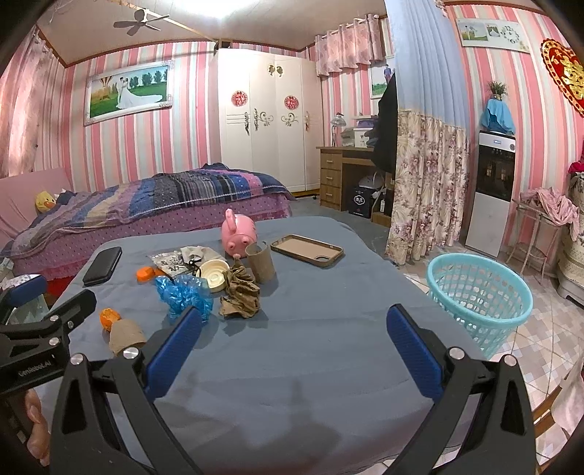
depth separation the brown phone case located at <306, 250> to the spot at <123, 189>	1239 mm
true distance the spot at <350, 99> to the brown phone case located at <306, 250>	2932 mm
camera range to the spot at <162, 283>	273 mm
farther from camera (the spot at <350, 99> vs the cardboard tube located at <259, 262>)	the spot at <350, 99>
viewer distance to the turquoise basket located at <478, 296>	395 mm
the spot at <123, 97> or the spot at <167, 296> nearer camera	the spot at <167, 296>
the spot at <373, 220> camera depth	2180 mm
